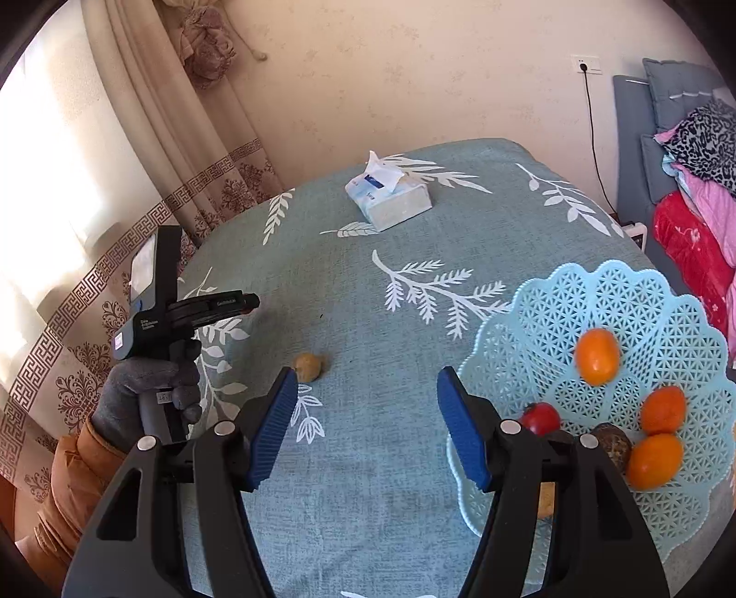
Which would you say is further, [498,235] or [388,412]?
[498,235]

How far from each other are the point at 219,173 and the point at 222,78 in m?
0.483

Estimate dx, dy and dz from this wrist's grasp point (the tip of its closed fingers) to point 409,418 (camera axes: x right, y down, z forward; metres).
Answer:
(0.033, 0.052, 0.071)

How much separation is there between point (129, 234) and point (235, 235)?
0.976ft

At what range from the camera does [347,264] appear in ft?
1.180

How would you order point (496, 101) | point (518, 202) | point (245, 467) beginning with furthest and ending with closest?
point (496, 101), point (518, 202), point (245, 467)

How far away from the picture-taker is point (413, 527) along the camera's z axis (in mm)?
138

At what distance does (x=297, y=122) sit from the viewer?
3.208 ft

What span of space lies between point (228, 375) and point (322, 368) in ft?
0.424

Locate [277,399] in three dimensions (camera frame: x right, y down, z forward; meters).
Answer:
(-0.032, 0.035, 0.095)

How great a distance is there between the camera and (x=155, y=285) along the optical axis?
18.8 centimetres

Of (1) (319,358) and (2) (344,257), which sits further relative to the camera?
(2) (344,257)

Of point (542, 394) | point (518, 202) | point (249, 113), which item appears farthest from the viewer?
point (249, 113)

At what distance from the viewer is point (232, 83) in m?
0.832

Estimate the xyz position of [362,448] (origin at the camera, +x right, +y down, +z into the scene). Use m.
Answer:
(-0.002, 0.111, 0.195)

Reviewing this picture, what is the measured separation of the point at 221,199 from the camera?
81.3cm

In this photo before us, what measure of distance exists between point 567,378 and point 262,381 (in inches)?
11.15

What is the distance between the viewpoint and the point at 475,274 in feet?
0.904

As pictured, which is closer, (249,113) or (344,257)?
(344,257)

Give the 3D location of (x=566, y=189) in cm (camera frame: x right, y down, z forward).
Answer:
(29.4, -16.4, 31.0)

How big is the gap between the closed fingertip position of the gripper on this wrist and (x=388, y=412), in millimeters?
97

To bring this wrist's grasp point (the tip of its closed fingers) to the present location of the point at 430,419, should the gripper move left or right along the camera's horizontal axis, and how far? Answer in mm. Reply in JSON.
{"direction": "right", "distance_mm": 48}

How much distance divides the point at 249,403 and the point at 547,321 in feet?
0.649

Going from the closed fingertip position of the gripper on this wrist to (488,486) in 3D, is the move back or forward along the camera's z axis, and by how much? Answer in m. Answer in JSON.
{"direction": "back", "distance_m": 0.068}

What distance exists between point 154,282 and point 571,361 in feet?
1.111

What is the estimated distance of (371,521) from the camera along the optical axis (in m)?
0.149

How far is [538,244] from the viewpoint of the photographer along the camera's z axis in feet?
0.872
